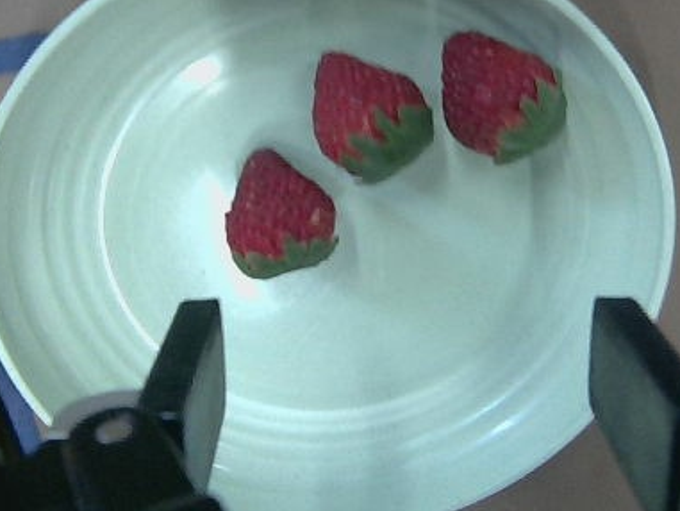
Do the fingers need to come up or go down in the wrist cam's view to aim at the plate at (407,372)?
down
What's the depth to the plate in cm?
27.1 cm
